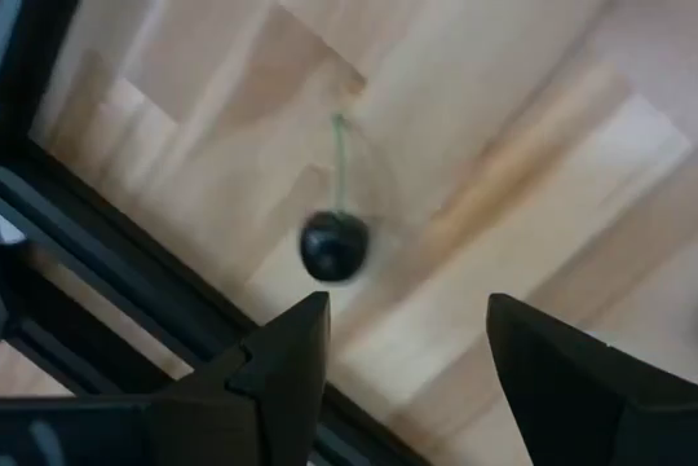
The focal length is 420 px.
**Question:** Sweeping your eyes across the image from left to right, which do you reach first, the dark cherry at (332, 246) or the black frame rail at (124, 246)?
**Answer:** the black frame rail

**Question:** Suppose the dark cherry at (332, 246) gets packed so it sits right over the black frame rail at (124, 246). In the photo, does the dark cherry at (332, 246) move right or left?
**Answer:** left

